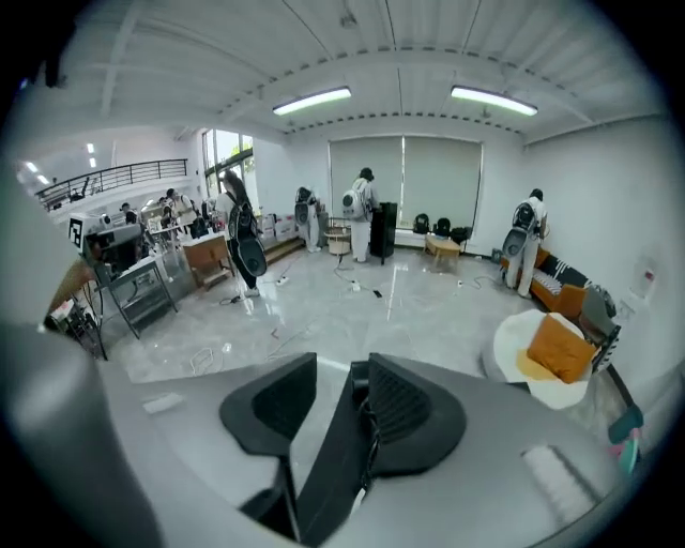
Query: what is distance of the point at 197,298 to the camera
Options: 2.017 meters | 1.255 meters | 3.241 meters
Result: 2.017 meters
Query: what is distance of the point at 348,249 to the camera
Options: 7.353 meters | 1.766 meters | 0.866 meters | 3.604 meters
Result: 3.604 meters
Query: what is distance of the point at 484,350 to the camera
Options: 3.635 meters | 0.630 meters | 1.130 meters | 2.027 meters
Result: 1.130 meters
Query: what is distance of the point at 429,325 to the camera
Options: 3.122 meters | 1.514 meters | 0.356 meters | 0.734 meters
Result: 1.514 meters
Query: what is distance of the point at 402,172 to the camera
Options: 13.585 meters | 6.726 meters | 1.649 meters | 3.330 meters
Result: 3.330 meters
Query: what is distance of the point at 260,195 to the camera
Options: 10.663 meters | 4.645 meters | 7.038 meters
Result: 4.645 meters
